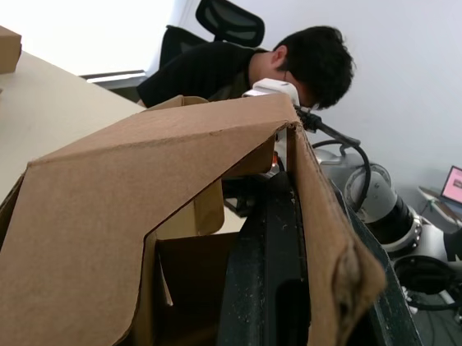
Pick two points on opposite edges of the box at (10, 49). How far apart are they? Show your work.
Physical size ≈ 8.3 cm
Edge pixels: (10, 31), (10, 72)
Size in the image = 72 - 31 = 41 px
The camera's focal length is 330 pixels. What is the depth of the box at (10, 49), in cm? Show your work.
Depth = focal length × physical size / size in the image = 330 × 8.3 / 41 = 66.8 cm
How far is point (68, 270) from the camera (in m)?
0.067
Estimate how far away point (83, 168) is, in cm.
7.6
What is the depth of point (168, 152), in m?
0.071
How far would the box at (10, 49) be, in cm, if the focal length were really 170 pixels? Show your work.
Depth = focal length × physical size / size in the image = 170 × 8.3 / 41 = 34.4 cm
